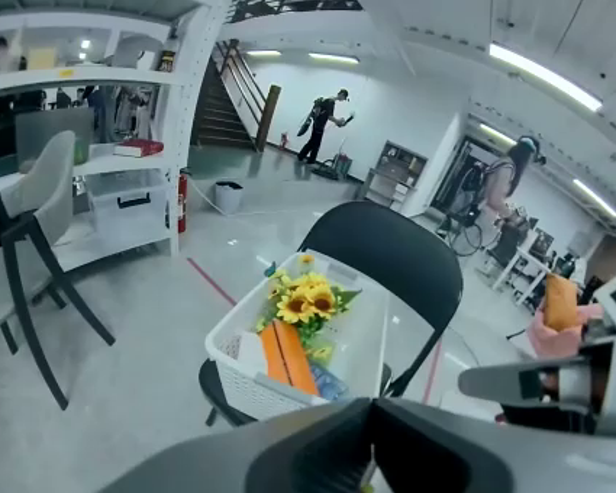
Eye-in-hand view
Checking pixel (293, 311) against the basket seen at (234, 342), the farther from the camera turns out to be pixel (293, 311).
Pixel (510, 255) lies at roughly 2.29 metres from the camera.
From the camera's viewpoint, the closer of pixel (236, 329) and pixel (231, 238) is pixel (236, 329).
